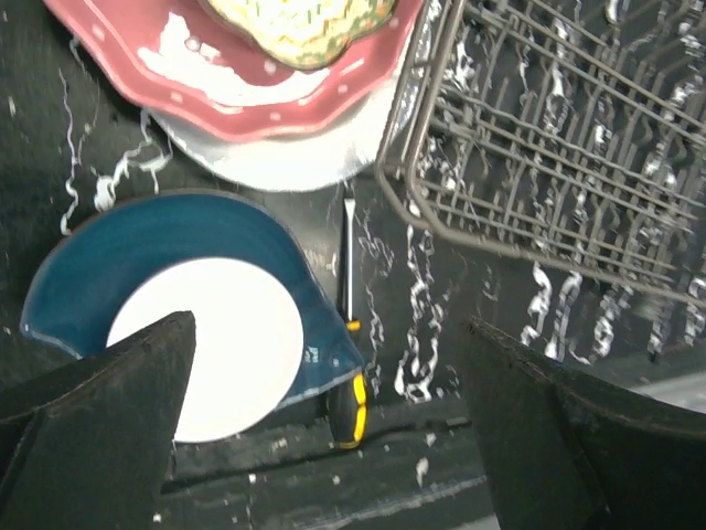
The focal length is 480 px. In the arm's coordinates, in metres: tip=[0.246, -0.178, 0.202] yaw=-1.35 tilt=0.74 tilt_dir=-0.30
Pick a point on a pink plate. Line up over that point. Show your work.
Pink plate: at (182, 65)
Going straight down, the gripper lands at: (216, 236)
Gap right in the image ≈ -0.018 m
Gap up in the image ≈ 0.094 m
Image right, in the arm's axes = (cos(yaw), sin(yaw)) = (cos(-1.35), sin(-1.35)) = (0.219, -0.976)
Image up, in the arm's axes = (-sin(yaw), cos(yaw)) = (0.976, 0.219)
Move = gap right * image right + gap up * image up = -0.018 * (0.219, -0.976) + 0.094 * (0.976, 0.219) = (0.088, 0.038) m
Target = tip + move = (0.246, -0.178) + (0.088, 0.038) = (0.334, -0.140) m
Length of the move = sqrt(0.088^2 + 0.038^2) = 0.096 m
Lined up already (within 0.02 m)? 0.096 >= 0.02, so no
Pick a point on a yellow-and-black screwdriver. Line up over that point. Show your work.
Yellow-and-black screwdriver: at (348, 394)
Going straight down, the gripper lands at: (216, 236)
Gap right in the image ≈ 0.090 m
Gap up in the image ≈ -0.127 m
Image right, in the arm's axes = (cos(yaw), sin(yaw)) = (cos(-1.35), sin(-1.35)) = (0.219, -0.976)
Image up, in the arm's axes = (-sin(yaw), cos(yaw)) = (0.976, 0.219)
Move = gap right * image right + gap up * image up = 0.090 * (0.219, -0.976) + (-0.127) * (0.976, 0.219) = (-0.104, -0.116) m
Target = tip + move = (0.246, -0.178) + (-0.104, -0.116) = (0.142, -0.294) m
Length of the move = sqrt((-0.104)^2 + (-0.116)^2) = 0.156 m
Lined up already (within 0.02 m)? 0.156 >= 0.02, so no
